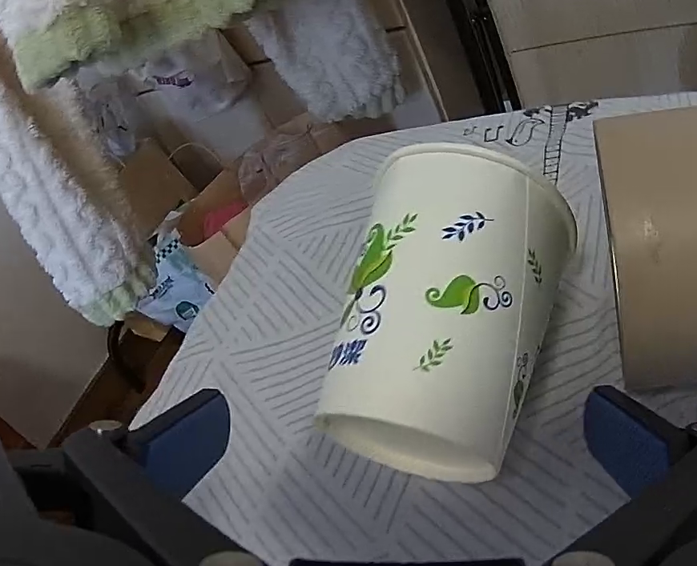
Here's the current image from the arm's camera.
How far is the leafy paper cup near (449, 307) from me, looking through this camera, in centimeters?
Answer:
About 14.5cm
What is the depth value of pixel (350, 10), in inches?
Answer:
About 31.5in
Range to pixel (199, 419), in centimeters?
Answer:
About 11.8cm
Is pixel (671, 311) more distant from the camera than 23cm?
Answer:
No
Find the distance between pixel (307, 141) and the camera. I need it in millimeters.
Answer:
About 897mm
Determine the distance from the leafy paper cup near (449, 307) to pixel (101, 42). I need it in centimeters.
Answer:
About 41.2cm
